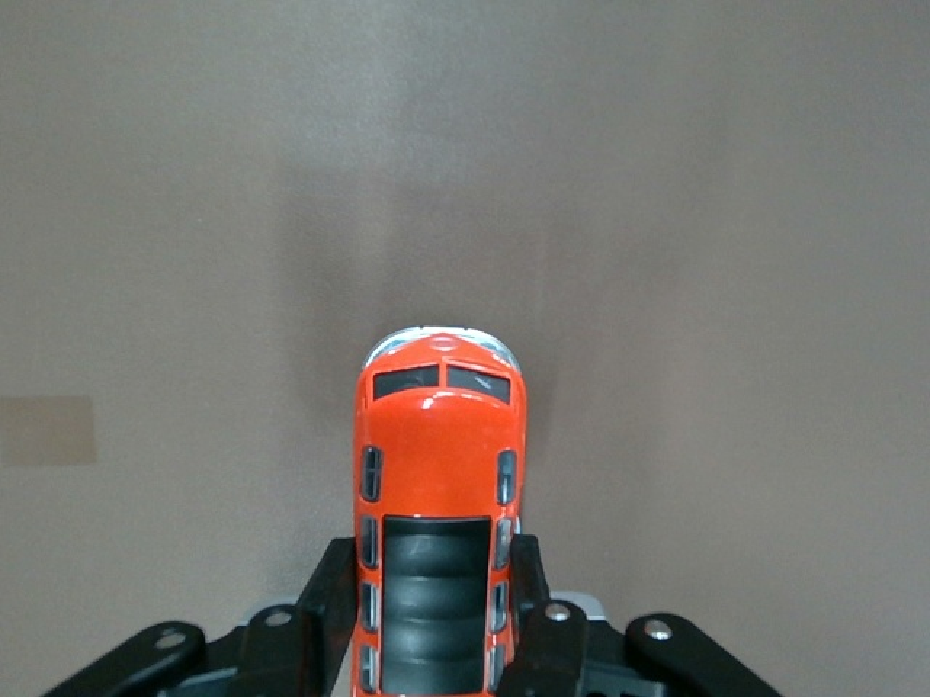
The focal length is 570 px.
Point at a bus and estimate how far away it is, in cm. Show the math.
Position in the image: (441, 392)
Edges: (353, 511), (517, 512)
Apparent size = √((517 - 353)² + (512 - 511)²) = 164 px
Actual size ≈ 4.3 cm
Distance from the camera = focal length · actual size / apparent size = 570 · 4.3 / 164 = 14.9 cm
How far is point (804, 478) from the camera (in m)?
0.205
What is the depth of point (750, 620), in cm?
21.2
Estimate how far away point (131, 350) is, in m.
0.181
